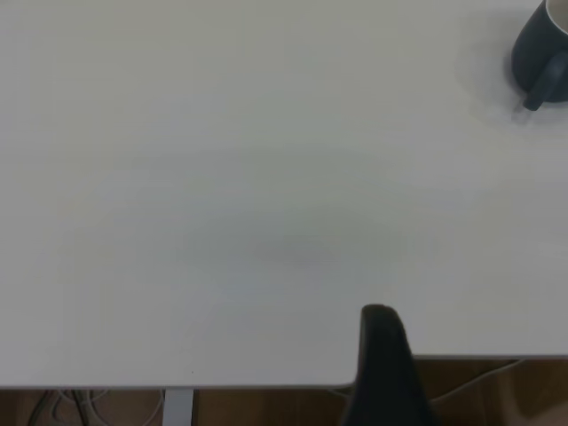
Input: Estimate how far from the lens the surface at (263,240) is. [mm] Number only.
Output: 508
Input: Can you tell me whether the surface at (159,337) or the surface at (53,70) is closer to the camera?
Output: surface at (159,337)
Input: distance from camera to the surface at (386,177), in mm? Number only.
Output: 536
Input: In three-dimensional space, how far apart are the surface at (263,240) and the surface at (386,177), in mm? Number only.
Output: 138
